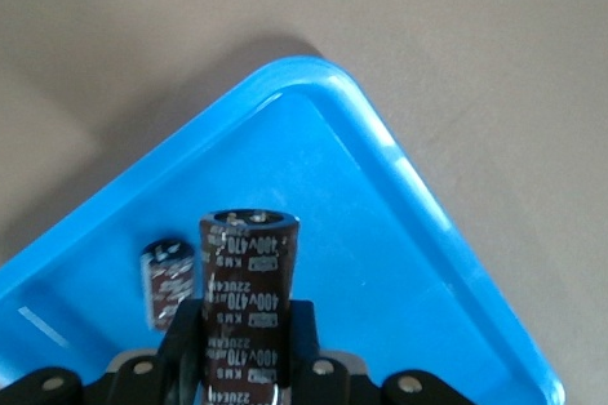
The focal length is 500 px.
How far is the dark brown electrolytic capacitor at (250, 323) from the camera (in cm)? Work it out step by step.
Physical size ≈ 2.4 cm
Opposite edges: (204, 323), (288, 323)
Apparent size = 288 - 204 = 84 px
Distance = focal length × physical size / apparent size = 500 × 2.4 / 84 = 14.3 cm
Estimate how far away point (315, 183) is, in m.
0.29
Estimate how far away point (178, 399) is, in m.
0.12
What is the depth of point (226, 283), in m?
0.14
